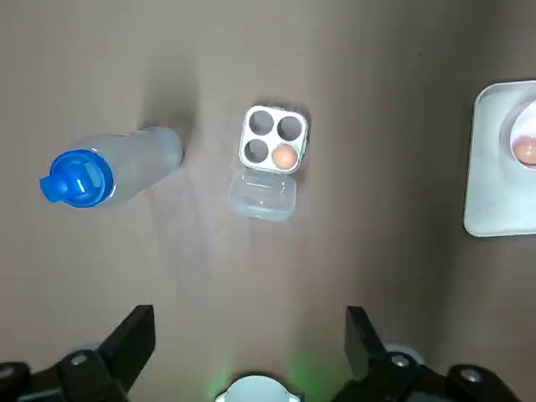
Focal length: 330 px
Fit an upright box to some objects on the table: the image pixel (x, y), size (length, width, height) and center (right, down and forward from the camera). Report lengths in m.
- clear plastic bottle: [106, 170], [0.079, 0.075, 0.255], [-0.189, -0.061, 0.458] m
- egg carton: [265, 128], [0.106, 0.103, 0.035], [0.009, -0.104, 0.553] m

